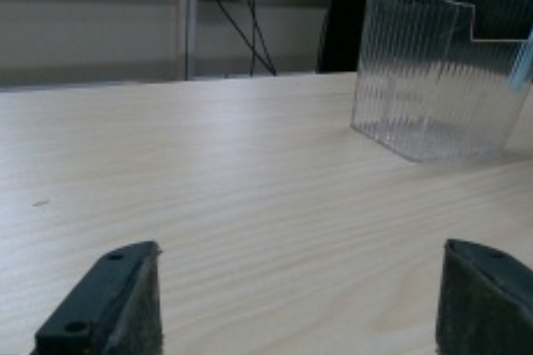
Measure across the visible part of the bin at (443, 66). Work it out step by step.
Physical size: about 12.1 cm
Opposite edges: (360, 58), (530, 79)
Size in pixels = sqrt((530 - 360)^2 + (79 - 58)^2) = 171 px
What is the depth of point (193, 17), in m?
1.572
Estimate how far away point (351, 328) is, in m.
0.199
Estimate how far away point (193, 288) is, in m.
0.210
